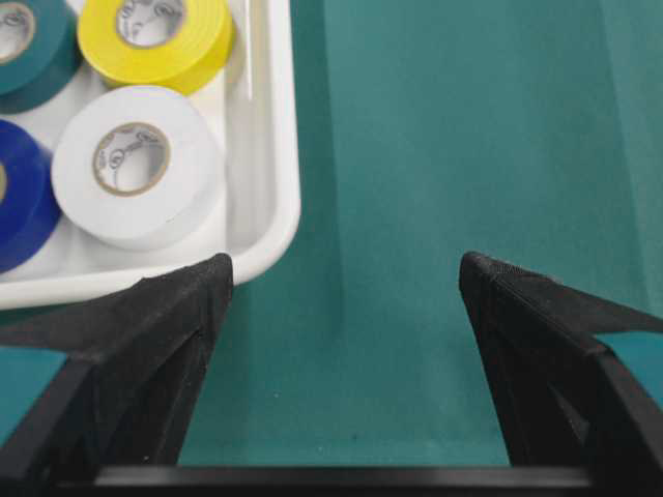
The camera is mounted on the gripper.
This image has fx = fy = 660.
Not the pixel distance, the real one: how far is the surface at (151, 430) from the surface at (122, 238) in millimetres? Tell me briefly.
Estimated: 168 mm.

What distance is the surface at (372, 237) from the camera at in millimetres? Tell me briefly.
I'd estimate 287 mm.

In terms of distance to the camera, which is greater: the surface at (151, 430) or the surface at (122, 238)? Tell me briefly.
Farther: the surface at (122, 238)

Estimate, in the real 3D scene, the distance from the surface at (573, 263) to the surface at (431, 275). (in millimetres) Tell me briefly.
It's about 58 mm.

So how far is the surface at (372, 237) from the surface at (591, 153) in millimetres? Tell me briefly.
~102 mm

Let me know the depth of the surface at (431, 275). (in millimetres) Tell me briefly.
Roughly 278 mm.

What distance is the surface at (348, 397) from the camera at in millimetres? Tell me briefly.
It's about 267 mm away.

